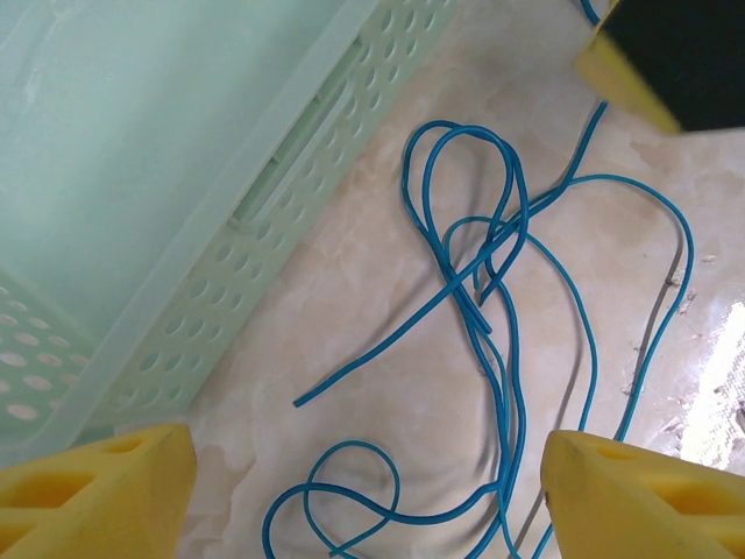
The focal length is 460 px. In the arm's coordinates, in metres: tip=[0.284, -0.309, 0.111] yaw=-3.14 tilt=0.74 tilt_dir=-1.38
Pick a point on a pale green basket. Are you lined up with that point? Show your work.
Pale green basket: pixel (110, 346)
Spot straight below the gripper: (407, 432)
Gap right in the picture: about -0.075 m
Gap up in the picture: about 0.024 m
Picture right, in the arm's axes = (cos(yaw), sin(yaw)) = (cos(-3.14), sin(-3.14)) = (-1.000, -0.002)
Picture up, in the arm's axes = (-sin(yaw), cos(yaw)) = (0.002, -1.000)
Move = gap right * picture right + gap up * picture up = -0.075 * (-1.000, -0.002) + 0.024 * (0.002, -1.000) = (0.075, -0.024) m
Target = tip + move = (0.284, -0.309) + (0.075, -0.024) = (0.359, -0.333) m
Distance to move = sqrt(0.075^2 + (-0.024)^2) = 0.079 m
Lined up (within 0.02 m)? 0.079 >= 0.02, so no
